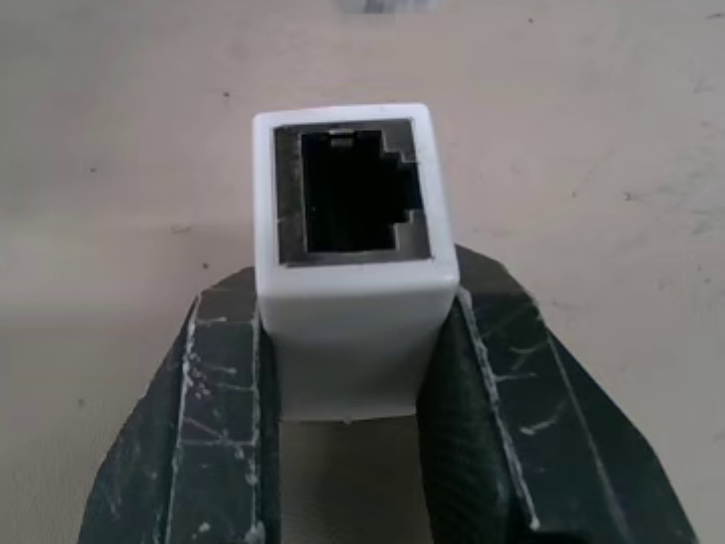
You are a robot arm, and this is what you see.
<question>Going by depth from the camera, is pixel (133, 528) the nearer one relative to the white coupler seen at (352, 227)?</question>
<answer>yes</answer>
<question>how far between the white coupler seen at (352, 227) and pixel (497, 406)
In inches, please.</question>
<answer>About 1.2in apart.</answer>
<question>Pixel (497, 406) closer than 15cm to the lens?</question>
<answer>yes</answer>
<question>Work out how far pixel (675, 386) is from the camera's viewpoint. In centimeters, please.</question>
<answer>Estimated at 10.6cm.</answer>
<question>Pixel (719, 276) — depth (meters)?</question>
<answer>Approximately 0.114m.</answer>
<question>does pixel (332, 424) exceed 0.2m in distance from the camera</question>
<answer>no</answer>
